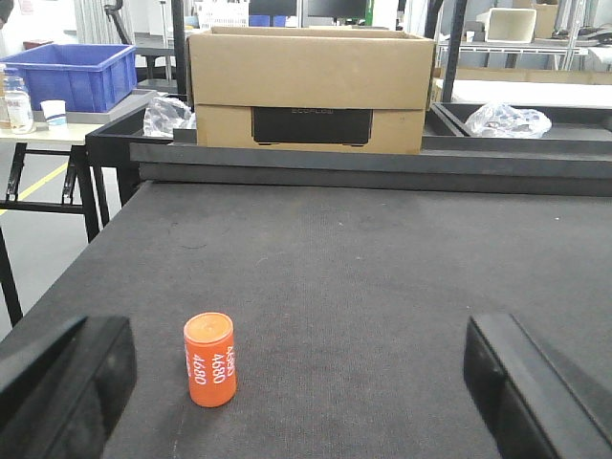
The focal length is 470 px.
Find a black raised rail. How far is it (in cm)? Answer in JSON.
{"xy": [383, 163], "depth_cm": 95.6}
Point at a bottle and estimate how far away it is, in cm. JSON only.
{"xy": [14, 100], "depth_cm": 136.5}
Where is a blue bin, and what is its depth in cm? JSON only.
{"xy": [71, 75], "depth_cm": 149.6}
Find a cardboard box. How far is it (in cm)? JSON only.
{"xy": [309, 91], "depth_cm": 92.1}
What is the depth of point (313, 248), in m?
0.751
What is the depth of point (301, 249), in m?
0.747
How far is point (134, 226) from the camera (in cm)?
81.8
